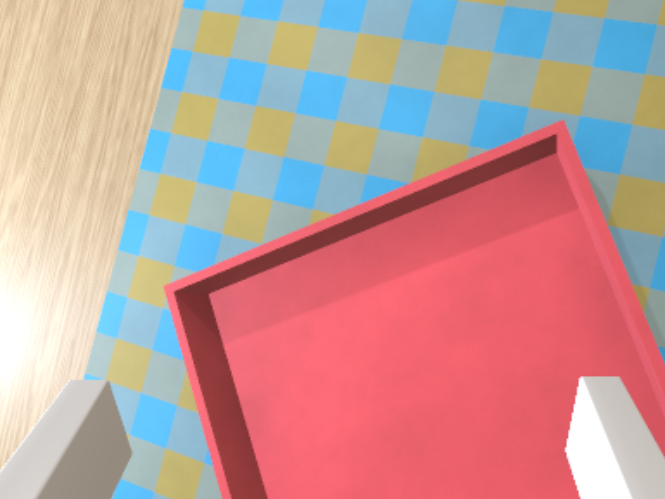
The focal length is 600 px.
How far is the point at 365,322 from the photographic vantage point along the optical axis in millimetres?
366

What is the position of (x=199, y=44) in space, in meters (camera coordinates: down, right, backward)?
(-0.142, -0.090, -0.433)

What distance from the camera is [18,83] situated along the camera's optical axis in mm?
490

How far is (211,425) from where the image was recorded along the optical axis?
1.157ft

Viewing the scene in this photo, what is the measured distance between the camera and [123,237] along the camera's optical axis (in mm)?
438

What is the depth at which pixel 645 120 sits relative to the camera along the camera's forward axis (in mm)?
324

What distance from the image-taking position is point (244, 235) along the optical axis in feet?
1.328

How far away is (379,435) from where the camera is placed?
35.5 centimetres

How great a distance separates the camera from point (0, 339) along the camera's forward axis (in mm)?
470
